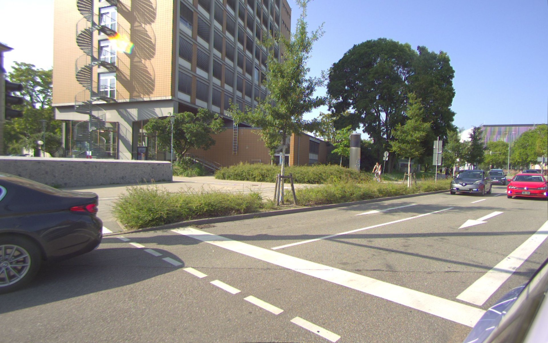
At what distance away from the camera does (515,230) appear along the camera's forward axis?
23.1ft

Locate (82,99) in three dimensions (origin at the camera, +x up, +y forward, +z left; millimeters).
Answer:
(7775, 33273, 22124)

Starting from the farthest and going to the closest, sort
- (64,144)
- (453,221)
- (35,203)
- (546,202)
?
(64,144) > (546,202) > (453,221) > (35,203)

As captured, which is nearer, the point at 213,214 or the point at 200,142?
the point at 213,214

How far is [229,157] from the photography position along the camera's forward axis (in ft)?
104

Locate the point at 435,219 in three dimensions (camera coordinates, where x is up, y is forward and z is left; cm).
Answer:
(-149, 853, -499)

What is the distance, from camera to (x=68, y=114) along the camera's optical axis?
34.6m

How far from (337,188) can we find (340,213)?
321 cm

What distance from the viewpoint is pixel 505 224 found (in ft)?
25.6

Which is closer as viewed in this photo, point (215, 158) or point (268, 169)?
point (268, 169)

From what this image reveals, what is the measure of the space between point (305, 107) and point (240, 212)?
462cm

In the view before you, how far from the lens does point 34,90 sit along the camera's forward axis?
50971 mm

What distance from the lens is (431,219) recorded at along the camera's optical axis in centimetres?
855

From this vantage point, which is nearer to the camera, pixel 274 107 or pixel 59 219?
pixel 59 219

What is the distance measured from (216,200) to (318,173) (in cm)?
1503

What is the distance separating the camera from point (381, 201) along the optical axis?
13.1m

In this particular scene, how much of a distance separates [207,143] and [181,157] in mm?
3317

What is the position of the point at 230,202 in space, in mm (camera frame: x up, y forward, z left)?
(-1031, 8879, 1247)

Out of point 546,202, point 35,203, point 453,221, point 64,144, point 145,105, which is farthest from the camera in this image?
point 64,144

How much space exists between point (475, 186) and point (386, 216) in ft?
40.1

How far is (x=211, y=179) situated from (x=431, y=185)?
53.1ft

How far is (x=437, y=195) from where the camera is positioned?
16418 millimetres

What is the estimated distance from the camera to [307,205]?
1080 cm
